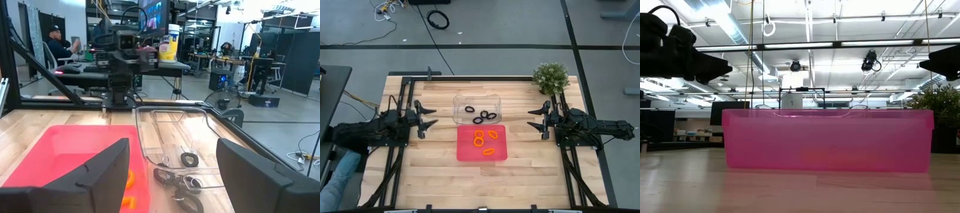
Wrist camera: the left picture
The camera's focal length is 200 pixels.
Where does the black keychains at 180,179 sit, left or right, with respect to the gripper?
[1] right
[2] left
1
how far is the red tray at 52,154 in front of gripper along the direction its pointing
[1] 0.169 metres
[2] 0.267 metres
2
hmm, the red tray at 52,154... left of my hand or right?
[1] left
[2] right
1
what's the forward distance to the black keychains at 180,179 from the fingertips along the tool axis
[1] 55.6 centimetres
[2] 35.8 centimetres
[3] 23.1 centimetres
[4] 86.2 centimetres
3
